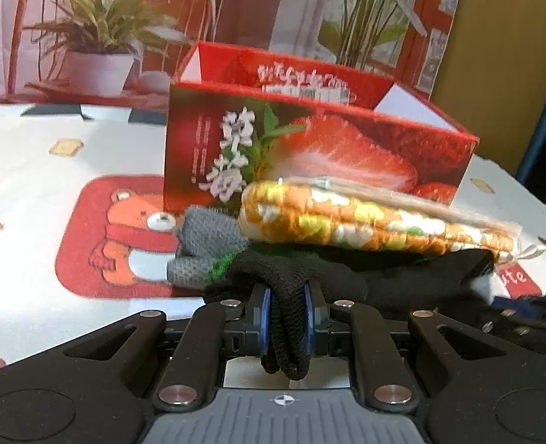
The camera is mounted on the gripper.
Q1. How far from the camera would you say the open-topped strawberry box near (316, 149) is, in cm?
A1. Maybe 31.7 centimetres.

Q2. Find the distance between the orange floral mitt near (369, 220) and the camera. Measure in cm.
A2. It's about 18.5 centimetres away.

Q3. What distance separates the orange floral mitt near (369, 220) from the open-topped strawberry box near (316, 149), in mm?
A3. My estimate is 148 millimetres.

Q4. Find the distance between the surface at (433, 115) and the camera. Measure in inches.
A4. It's roughly 15.8 inches from the lens.

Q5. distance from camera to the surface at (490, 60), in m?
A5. I'd estimate 0.661 metres.

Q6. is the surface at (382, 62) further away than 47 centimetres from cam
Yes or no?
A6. yes

